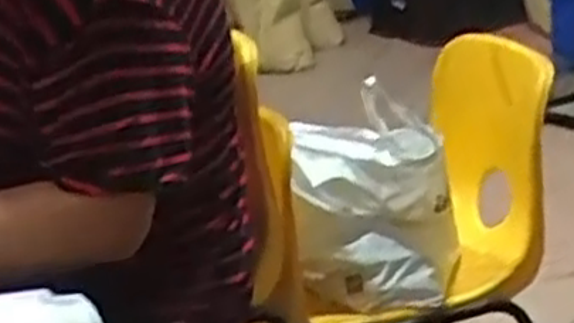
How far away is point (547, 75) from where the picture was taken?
1.182 metres

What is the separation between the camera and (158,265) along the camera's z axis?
0.886 meters

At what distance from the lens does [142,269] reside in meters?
0.874

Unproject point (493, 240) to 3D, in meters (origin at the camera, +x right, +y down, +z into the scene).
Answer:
(0.284, 0.108, 1.300)

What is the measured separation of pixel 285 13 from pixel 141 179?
6.736ft

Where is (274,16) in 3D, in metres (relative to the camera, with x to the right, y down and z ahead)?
(-0.038, -0.425, 2.701)

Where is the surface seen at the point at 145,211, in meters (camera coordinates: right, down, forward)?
(-0.124, 0.044, 0.804)

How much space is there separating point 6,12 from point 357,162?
0.512m

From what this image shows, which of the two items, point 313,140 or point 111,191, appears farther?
point 313,140

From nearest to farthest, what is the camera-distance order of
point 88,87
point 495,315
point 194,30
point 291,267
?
1. point 88,87
2. point 194,30
3. point 291,267
4. point 495,315

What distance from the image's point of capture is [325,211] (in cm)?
124.2

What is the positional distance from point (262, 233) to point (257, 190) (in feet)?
0.155

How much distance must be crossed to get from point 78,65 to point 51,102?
41 millimetres

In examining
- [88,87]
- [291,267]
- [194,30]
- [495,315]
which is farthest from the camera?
[495,315]

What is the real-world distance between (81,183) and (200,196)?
0.161 metres

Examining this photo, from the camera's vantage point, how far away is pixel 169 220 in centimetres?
86.9

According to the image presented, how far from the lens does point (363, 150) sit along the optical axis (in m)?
1.175

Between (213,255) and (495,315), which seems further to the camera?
(495,315)

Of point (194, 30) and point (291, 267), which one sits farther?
point (291, 267)

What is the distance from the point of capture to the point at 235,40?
983 mm

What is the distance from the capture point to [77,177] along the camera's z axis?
758mm

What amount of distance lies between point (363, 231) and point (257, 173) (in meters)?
0.235

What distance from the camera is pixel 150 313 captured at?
90.9 cm
